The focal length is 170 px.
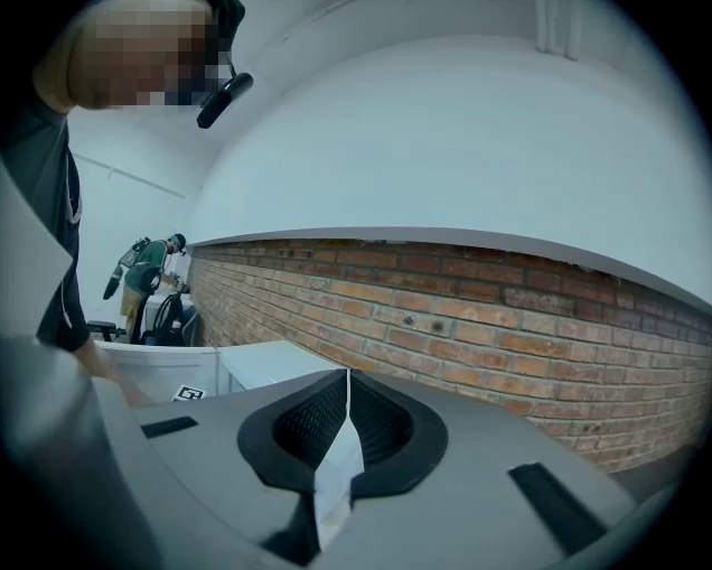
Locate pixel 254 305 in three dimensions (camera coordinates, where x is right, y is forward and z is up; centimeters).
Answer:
(-56.3, 85.8, -11.3)

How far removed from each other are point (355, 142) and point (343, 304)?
0.591 metres

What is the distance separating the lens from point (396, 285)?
20.53 inches

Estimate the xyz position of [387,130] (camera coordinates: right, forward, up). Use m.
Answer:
(0.109, 0.452, 0.525)

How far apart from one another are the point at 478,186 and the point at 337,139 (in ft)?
1.836

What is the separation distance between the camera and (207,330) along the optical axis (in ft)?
3.881

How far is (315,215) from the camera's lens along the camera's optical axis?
528mm

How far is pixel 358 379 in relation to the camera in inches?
3.64

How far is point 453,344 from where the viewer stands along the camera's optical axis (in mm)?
420

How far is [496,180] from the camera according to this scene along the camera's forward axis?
29.5 centimetres

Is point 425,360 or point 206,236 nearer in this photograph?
point 425,360

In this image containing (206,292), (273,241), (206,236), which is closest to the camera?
(273,241)

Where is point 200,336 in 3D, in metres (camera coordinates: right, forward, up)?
(-1.509, 1.271, -0.505)

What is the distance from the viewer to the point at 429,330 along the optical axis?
0.457 m

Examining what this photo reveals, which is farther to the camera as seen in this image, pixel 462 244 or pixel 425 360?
pixel 425 360

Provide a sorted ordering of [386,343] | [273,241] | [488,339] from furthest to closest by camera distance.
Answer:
[273,241] > [386,343] > [488,339]

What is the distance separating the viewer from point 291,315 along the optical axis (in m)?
0.709

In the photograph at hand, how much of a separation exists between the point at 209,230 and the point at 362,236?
4.577 feet

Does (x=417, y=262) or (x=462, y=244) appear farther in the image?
(x=417, y=262)

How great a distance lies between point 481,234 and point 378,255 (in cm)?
31.7

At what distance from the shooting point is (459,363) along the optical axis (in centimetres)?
40.4

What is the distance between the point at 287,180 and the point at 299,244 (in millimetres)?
296

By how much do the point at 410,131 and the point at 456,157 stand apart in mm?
189
